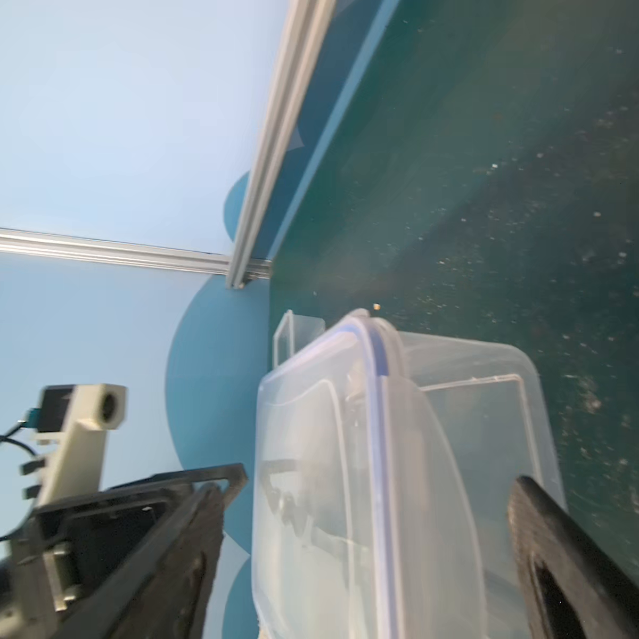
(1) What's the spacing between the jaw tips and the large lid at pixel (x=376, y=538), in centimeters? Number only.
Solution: 1.4
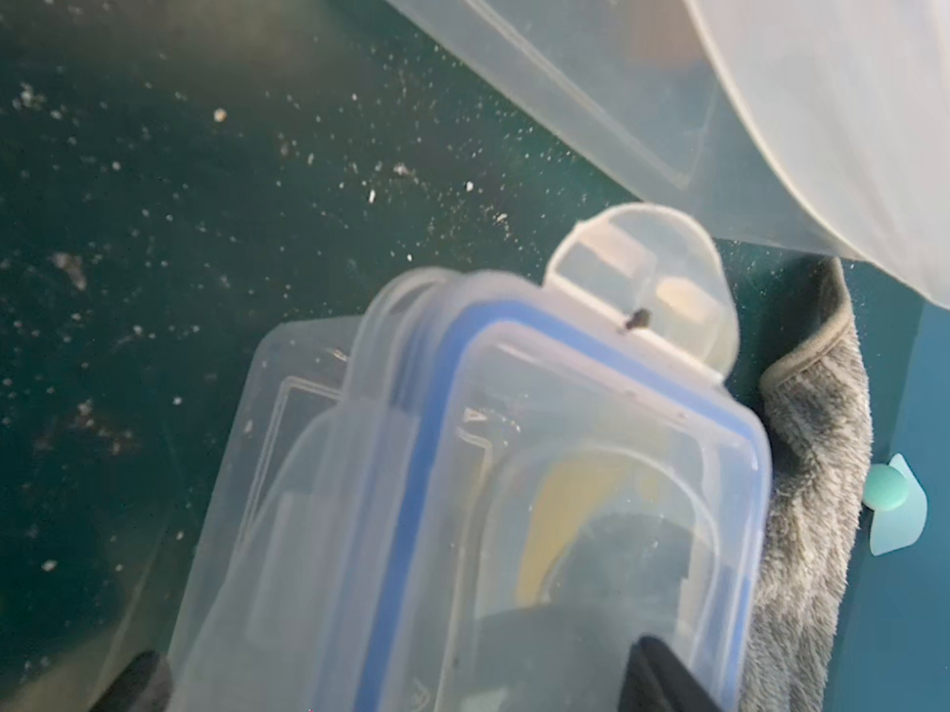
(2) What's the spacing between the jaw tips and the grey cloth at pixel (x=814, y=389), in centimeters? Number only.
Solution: 23.9
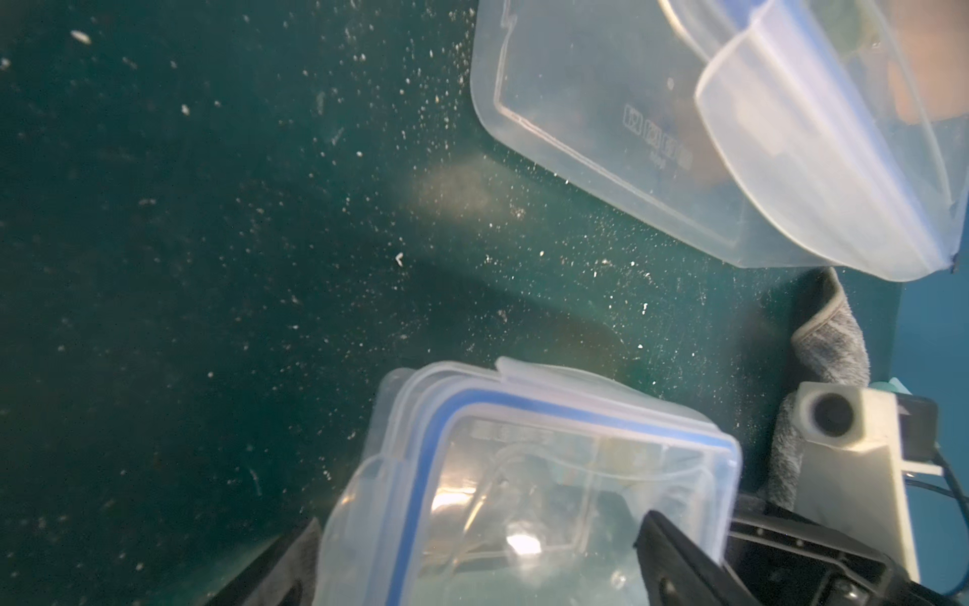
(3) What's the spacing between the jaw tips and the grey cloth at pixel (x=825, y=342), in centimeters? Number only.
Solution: 31.3
